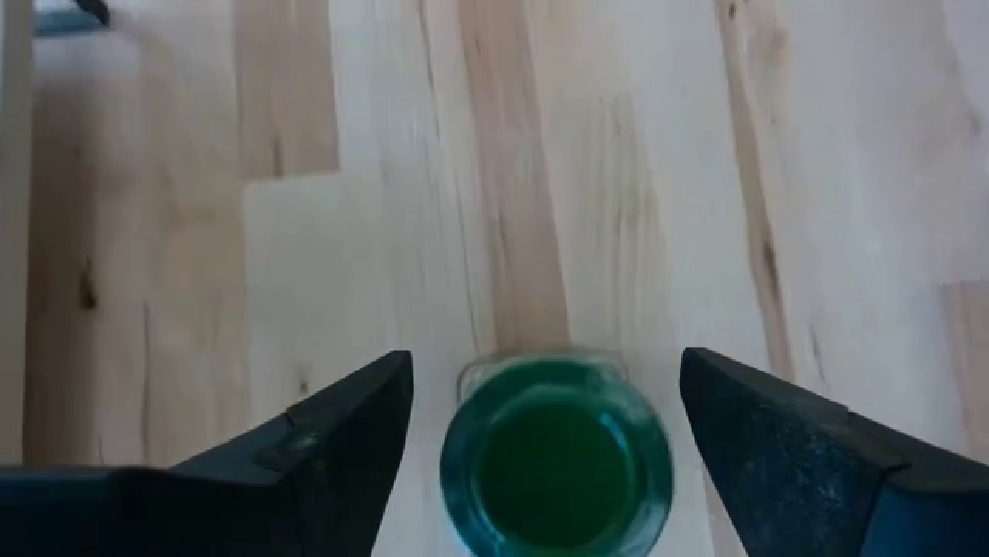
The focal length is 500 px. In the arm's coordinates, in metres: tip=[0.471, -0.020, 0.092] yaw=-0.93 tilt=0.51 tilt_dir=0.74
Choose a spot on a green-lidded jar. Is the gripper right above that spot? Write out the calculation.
Green-lidded jar: at (557, 463)
Where the gripper would land: (544, 369)
Error right in the picture ~ 0.002 m
Error up in the picture ~ -0.016 m
Picture right, in the arm's axes = (cos(yaw), sin(yaw)) = (cos(-0.93), sin(-0.93)) = (0.598, -0.802)
Picture up, in the arm's axes = (-sin(yaw), cos(yaw)) = (0.802, 0.598)
Move = error right * picture right + error up * picture up = 0.002 * (0.598, -0.802) + (-0.016) * (0.802, 0.598) = (-0.012, -0.011) m
Goal = tip + move = (0.471, -0.020) + (-0.012, -0.011) = (0.459, -0.031) m
Length of the move = sqrt((-0.012)**2 + (-0.011)**2) = 0.016 m
Lined up (within 0.02 m)? 0.016 < 0.02, so yes
